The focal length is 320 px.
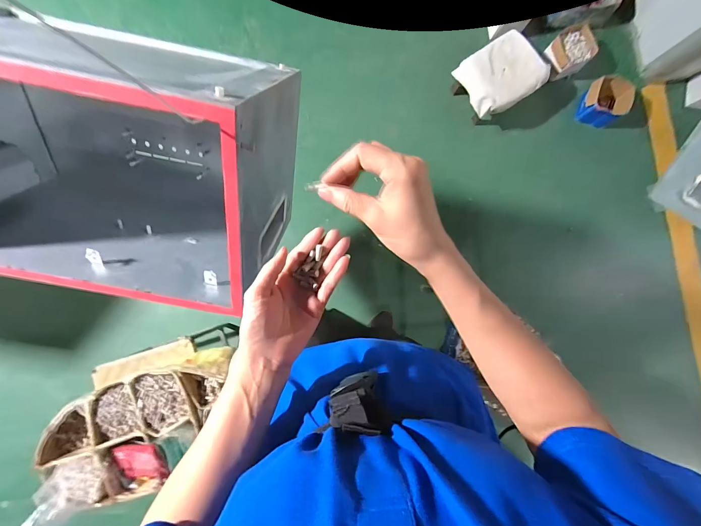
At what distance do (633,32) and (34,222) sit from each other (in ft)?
7.13

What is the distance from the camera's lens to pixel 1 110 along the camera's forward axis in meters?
0.58

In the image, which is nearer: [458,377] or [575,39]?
[458,377]

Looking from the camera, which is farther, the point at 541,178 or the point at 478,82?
the point at 541,178

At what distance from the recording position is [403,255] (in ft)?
0.89

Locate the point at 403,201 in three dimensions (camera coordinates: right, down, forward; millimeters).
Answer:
(42, -48, 247)

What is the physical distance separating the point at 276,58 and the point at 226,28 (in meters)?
0.24

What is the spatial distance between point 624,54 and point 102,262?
6.736ft

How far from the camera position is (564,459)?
0.26 metres

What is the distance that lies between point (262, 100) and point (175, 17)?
57.12 inches

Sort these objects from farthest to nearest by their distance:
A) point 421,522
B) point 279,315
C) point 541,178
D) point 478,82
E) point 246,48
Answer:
point 541,178 > point 246,48 > point 478,82 > point 279,315 > point 421,522

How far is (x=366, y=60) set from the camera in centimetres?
140.6

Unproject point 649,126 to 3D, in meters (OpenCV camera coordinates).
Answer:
(1.341, -0.610, 1.420)

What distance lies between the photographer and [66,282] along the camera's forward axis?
0.48 metres

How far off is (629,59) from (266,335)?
1.95 m

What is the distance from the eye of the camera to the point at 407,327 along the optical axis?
1275 mm

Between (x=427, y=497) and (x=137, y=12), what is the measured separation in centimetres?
197.5

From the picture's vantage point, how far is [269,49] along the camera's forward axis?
1359 millimetres

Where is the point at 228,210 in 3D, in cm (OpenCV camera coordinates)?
(-14.4, -6.2, 37.4)

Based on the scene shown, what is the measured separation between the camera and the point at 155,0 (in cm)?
137.7

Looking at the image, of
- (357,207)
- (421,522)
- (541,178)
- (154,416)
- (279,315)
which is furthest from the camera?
(541,178)

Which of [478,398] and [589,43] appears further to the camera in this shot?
[589,43]

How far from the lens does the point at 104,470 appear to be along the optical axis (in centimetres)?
79.1
